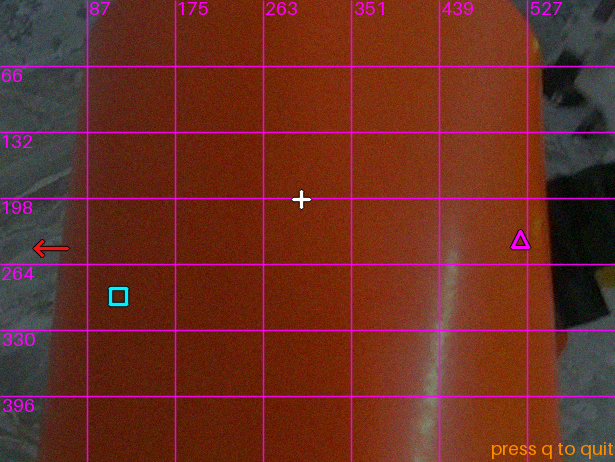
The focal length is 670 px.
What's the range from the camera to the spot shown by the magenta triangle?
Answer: Around 6.2cm.
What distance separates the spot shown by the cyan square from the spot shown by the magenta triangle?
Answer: Around 3.6cm.
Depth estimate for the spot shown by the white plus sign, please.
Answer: Around 5.5cm.
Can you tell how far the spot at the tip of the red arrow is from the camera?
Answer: Around 39.8cm.
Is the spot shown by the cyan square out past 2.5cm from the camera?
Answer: Yes.
